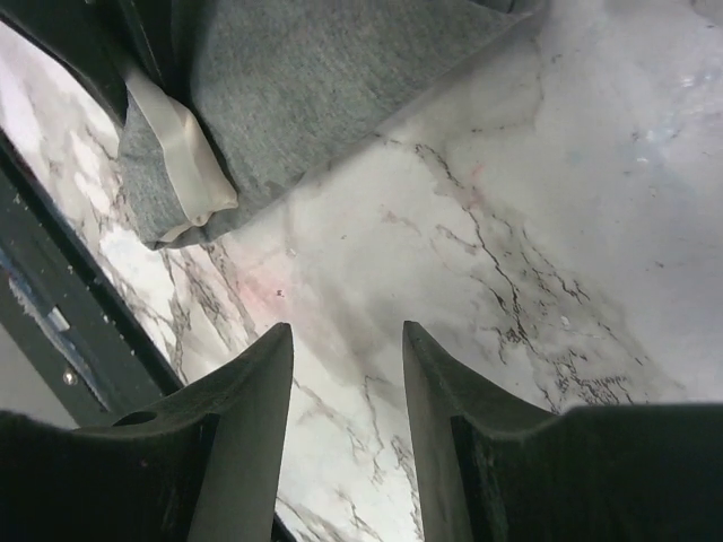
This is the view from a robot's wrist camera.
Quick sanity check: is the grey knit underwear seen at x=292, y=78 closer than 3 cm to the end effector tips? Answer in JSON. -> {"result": false}
